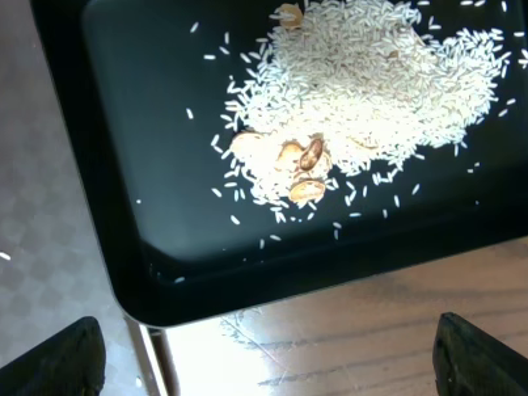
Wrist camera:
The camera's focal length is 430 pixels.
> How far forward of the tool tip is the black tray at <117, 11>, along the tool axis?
17.9 cm
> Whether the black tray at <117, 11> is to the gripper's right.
nope
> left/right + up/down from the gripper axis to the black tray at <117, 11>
left by 7.9 cm, then up by 6.8 cm
